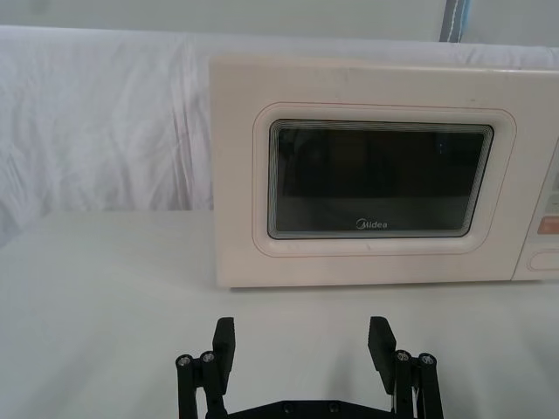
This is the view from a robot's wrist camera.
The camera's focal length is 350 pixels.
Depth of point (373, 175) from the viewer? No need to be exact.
About 0.35 meters.
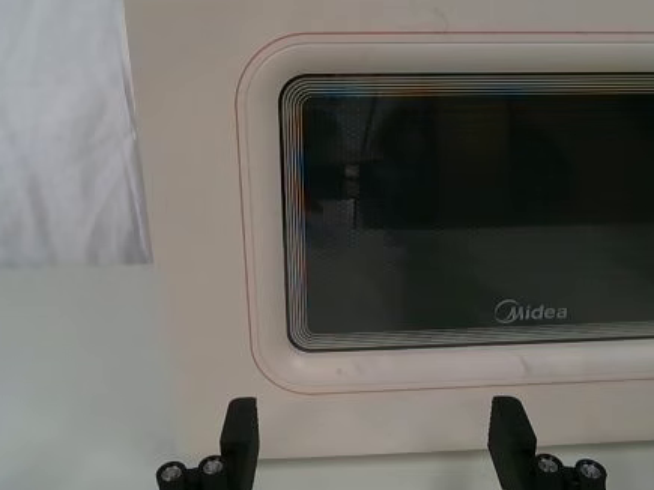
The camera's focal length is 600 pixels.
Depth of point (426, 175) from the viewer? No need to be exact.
About 0.24 meters.
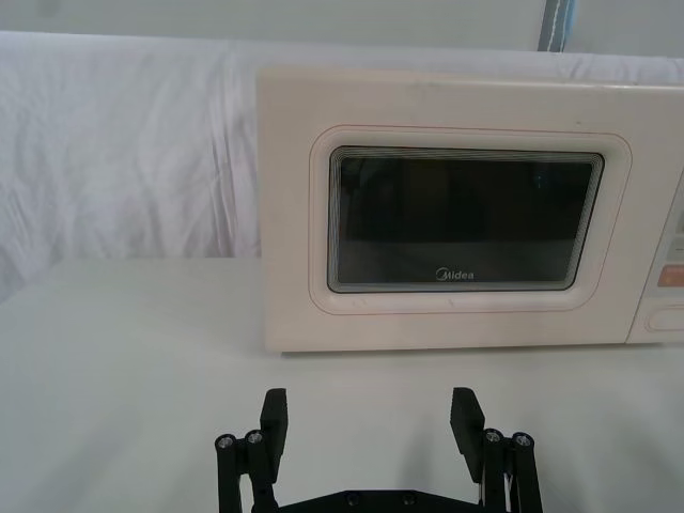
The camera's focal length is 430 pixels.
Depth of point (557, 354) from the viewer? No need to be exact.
About 0.41 meters.
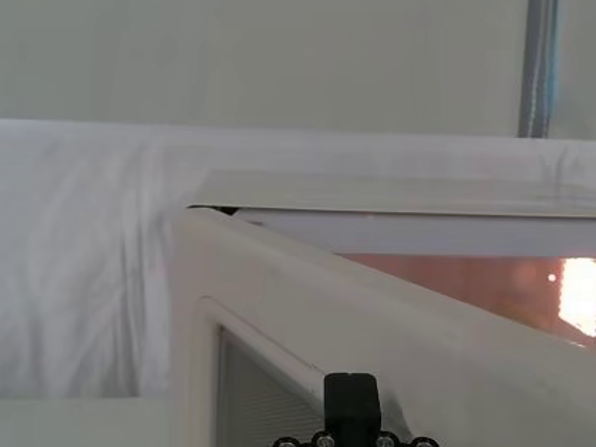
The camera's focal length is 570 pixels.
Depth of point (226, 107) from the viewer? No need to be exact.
About 0.92 meters.
